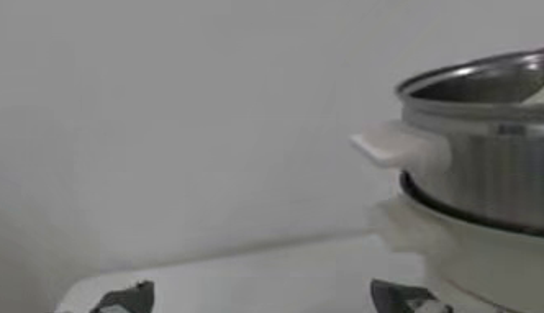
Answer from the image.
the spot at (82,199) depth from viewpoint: 0.69 m
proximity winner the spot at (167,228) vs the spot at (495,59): the spot at (495,59)
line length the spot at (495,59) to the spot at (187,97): 0.35 m
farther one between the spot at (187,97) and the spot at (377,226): the spot at (187,97)
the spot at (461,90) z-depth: 0.47 m
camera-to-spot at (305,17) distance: 0.66 m
